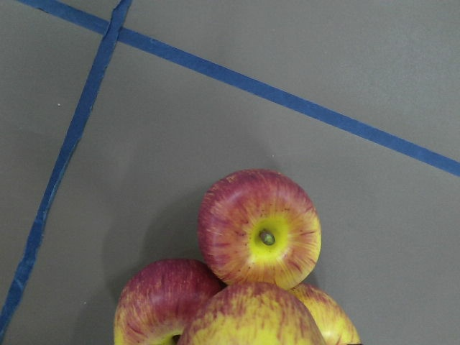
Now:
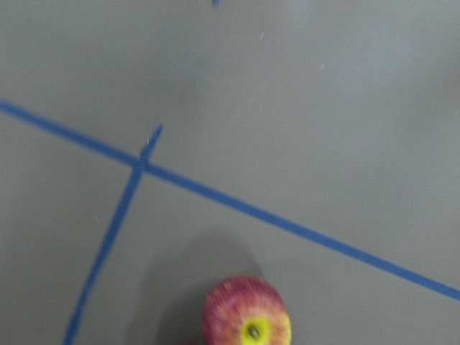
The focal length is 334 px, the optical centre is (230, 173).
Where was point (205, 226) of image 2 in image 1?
[205, 113]
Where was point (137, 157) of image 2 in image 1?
[108, 23]
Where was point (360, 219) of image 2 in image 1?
[417, 103]
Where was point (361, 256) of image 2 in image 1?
[418, 154]
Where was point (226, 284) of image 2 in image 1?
[229, 177]
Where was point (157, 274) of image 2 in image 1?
[143, 176]
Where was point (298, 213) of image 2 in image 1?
[331, 95]
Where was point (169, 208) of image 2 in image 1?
[154, 89]
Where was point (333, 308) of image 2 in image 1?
[378, 221]
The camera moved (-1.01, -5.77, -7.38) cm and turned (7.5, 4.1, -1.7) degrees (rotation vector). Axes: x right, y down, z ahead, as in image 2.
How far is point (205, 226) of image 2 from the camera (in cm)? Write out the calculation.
In image 1: (205, 113)
Lens distortion: small
Without the rotation = (205, 113) rotated by (-7.5, -4.1, 1.7) degrees = (182, 156)
Disparity in y = 156 − 226 = -70 px
Pixels from centre = 156 − 173 = -17 px
Depth = (focal length × move down − pixels from centre × move ahead) ÷ disparity = (334 × (-5.77) − (-17) × (-7.38)) ÷ (-70) = (-1927.18 − 125.46) ÷ (-70) = -2052.64 ÷ (-70) = 29.3 cm
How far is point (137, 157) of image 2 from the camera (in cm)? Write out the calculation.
In image 1: (108, 23)
Lens distortion: small
Without the rotation = (108, 23) rotated by (-7.5, -4.1, 1.7) degrees = (91, 66)
Disparity in y = 66 − 157 = -91 px
Pixels from centre = 66 − 173 = -107 px
Depth = (focal length × move down − pixels from centre × move ahead) ÷ disparity = (334 × (-5.77) − (-107) × (-7.38)) ÷ (-91) = (-1927.18 − 789.66) ÷ (-91) = -2716.84 ÷ (-91) = 29.9 cm
